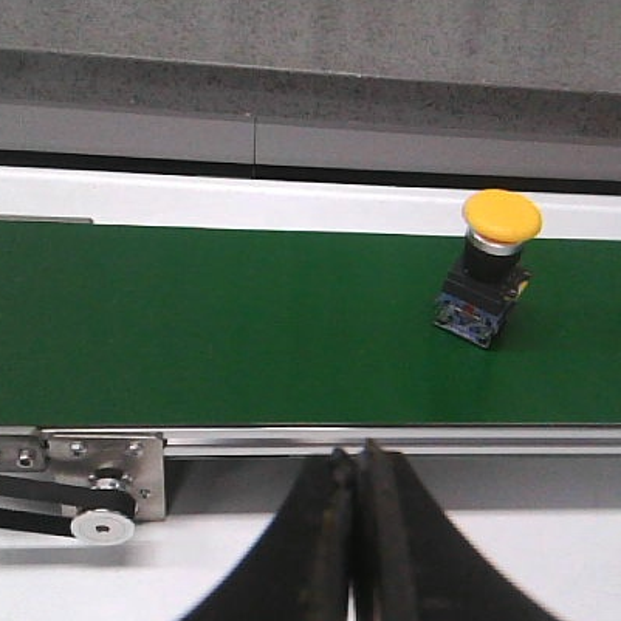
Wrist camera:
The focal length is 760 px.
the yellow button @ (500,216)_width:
1.4 inches.
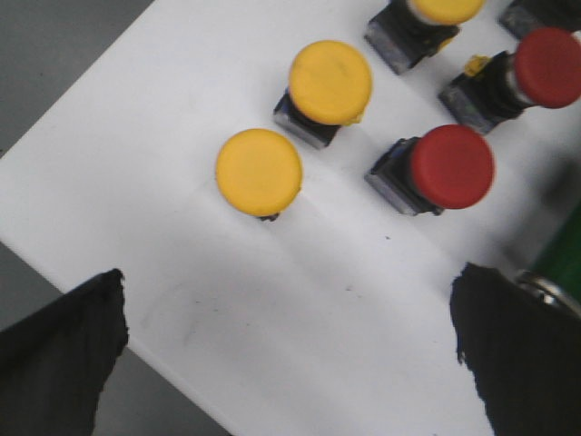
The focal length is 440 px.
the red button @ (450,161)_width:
1.5 inches.
